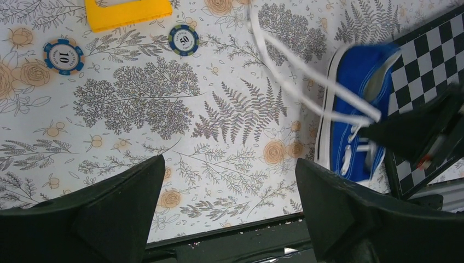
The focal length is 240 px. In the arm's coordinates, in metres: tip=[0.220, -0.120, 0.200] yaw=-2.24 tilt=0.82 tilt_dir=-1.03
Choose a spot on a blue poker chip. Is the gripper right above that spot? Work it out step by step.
Blue poker chip: at (184, 39)
Spot straight below the gripper: (182, 131)
Gap right in the image ≈ 0.004 m
Gap up in the image ≈ 0.122 m
Image right, in the arm's axes = (cos(yaw), sin(yaw)) = (cos(-2.24), sin(-2.24)) = (-0.620, -0.784)
Image up, in the arm's axes = (-sin(yaw), cos(yaw)) = (0.784, -0.620)
Move = gap right × image right + gap up × image up = 0.004 × (-0.620, -0.784) + 0.122 × (0.784, -0.620) = (0.093, -0.079) m
New position = tip + move = (0.220, -0.120) + (0.093, -0.079) = (0.313, -0.199) m
Length of the move = √(0.093² + (-0.079)²) = 0.122 m
Lined up (within 0.02 m)? 0.122 ≥ 0.02, so no
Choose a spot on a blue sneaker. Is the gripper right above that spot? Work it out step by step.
Blue sneaker: at (350, 155)
Spot straight below the gripper: (182, 131)
Gap right in the image ≈ 0.245 m
Gap up in the image ≈ -0.039 m
Image right, in the arm's axes = (cos(yaw), sin(yaw)) = (cos(-2.24), sin(-2.24)) = (-0.620, -0.784)
Image up, in the arm's axes = (-sin(yaw), cos(yaw)) = (0.784, -0.620)
Move = gap right × image right + gap up × image up = 0.245 × (-0.620, -0.784) + (-0.039) × (0.784, -0.620) = (-0.182, -0.168) m
New position = tip + move = (0.220, -0.120) + (-0.182, -0.168) = (0.038, -0.288) m
Length of the move = √((-0.182)² + (-0.168)²) = 0.248 m
Lined up (within 0.02 m)? 0.248 ≥ 0.02, so no
